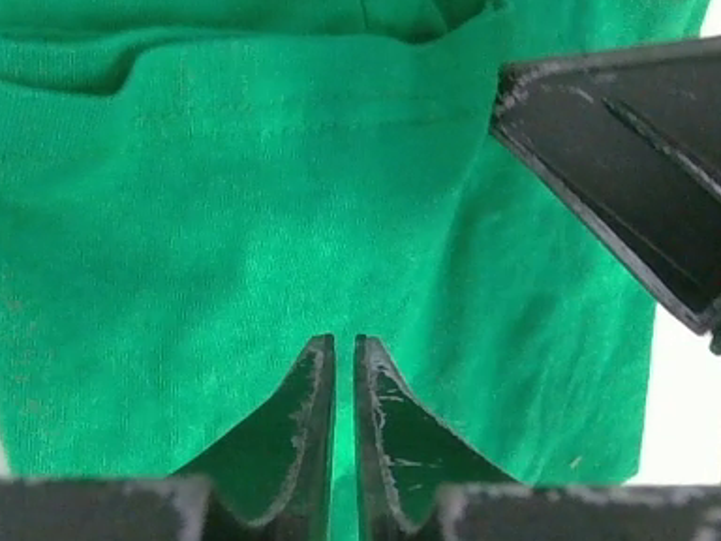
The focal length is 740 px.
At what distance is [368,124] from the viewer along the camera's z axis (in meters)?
0.189

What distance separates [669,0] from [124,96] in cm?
17.7

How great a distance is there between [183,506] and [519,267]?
219 millimetres

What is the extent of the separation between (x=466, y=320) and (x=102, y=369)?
11.9 cm

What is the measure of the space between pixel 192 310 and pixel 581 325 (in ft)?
0.521

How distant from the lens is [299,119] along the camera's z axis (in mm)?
177

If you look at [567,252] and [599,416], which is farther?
[599,416]

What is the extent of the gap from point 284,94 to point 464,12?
6.2 centimetres

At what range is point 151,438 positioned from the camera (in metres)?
0.179

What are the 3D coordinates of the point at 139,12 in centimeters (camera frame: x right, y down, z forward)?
(-4.5, -5.3, 14.8)

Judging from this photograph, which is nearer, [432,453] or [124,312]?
[432,453]

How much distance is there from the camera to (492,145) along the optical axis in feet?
0.712

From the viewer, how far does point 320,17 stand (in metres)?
0.172

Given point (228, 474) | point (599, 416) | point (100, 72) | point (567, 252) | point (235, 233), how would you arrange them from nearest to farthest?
1. point (228, 474)
2. point (100, 72)
3. point (235, 233)
4. point (567, 252)
5. point (599, 416)

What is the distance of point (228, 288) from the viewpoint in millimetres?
178

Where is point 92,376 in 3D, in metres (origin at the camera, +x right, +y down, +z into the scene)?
(-0.061, 0.024, 0.164)

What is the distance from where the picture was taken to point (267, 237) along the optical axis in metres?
0.181

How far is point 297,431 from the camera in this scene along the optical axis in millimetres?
93

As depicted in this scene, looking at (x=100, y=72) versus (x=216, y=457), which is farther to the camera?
(x=100, y=72)

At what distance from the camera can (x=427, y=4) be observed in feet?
0.620

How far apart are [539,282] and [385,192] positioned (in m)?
0.081

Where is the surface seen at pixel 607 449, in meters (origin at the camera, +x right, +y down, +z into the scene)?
(0.109, 0.079, 0.321)

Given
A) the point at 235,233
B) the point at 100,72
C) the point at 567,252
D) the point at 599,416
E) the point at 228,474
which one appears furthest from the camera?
the point at 599,416
